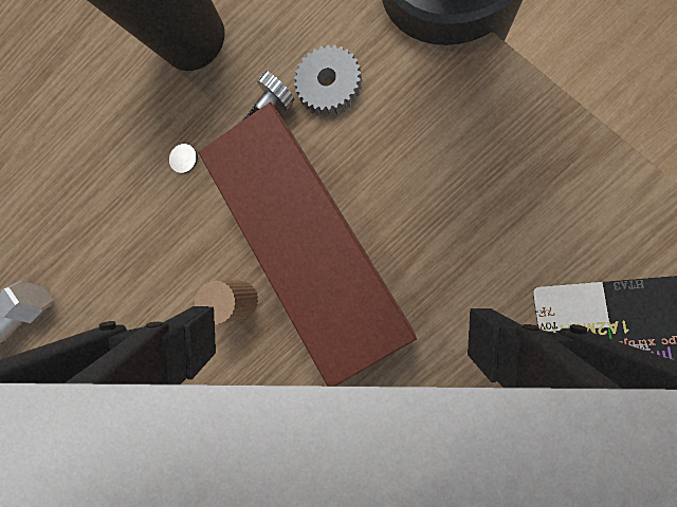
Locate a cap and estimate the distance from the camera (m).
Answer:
(227, 299), 0.181 m

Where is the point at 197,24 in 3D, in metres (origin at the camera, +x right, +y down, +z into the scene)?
(-0.086, -0.139, 0.202)

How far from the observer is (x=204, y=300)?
0.183 m

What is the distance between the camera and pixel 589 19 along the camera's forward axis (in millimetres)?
1029

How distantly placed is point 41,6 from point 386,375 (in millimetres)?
379

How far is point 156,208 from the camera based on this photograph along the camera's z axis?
22.8cm

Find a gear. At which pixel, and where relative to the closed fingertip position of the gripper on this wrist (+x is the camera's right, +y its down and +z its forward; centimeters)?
(322,70), offset (-1.1, -14.7, 6.9)

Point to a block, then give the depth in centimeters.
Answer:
[306,247], 16.8 centimeters

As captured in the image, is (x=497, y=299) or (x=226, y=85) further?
(x=226, y=85)

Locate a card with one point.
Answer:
(616, 311)

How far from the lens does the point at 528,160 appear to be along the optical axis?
0.623 ft

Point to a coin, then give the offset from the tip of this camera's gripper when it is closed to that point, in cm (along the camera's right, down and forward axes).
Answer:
(183, 158), offset (-10.7, -9.7, 8.7)

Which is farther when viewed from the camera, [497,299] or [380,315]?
[497,299]

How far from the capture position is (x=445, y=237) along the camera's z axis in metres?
0.194

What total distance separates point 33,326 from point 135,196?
4.70 inches

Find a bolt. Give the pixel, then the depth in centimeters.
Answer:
[272,93], 20.1 centimeters

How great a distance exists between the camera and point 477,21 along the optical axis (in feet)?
0.612

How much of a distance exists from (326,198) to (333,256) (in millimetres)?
30

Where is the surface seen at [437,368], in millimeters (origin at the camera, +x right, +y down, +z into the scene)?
(56, 65, 188)

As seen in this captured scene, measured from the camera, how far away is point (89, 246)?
234 mm

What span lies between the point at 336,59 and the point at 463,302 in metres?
0.166

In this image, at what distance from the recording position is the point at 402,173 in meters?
0.201

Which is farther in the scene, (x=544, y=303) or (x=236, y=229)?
(x=236, y=229)
